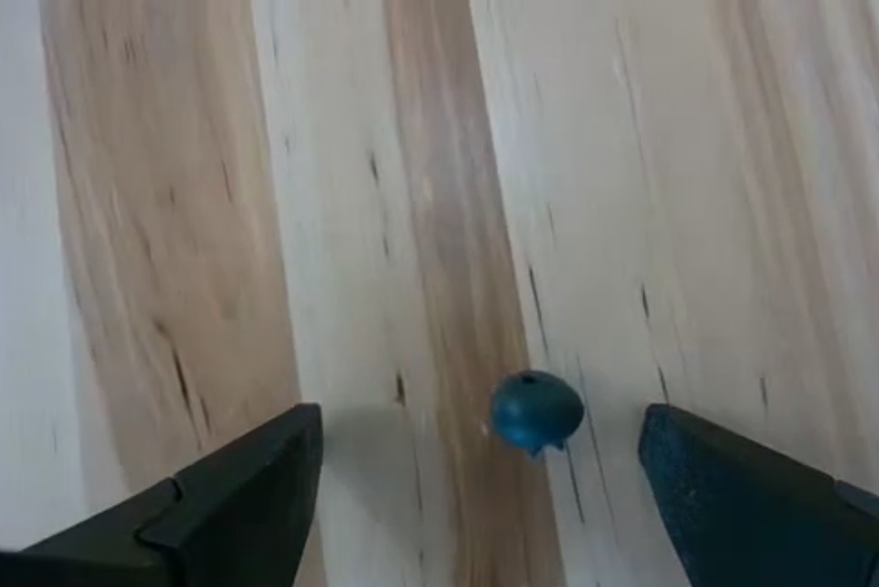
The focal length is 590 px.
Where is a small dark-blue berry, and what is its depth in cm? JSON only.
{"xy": [536, 409], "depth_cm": 10.2}
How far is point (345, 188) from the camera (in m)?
0.116
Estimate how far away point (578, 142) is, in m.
0.115
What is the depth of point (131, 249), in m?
0.116
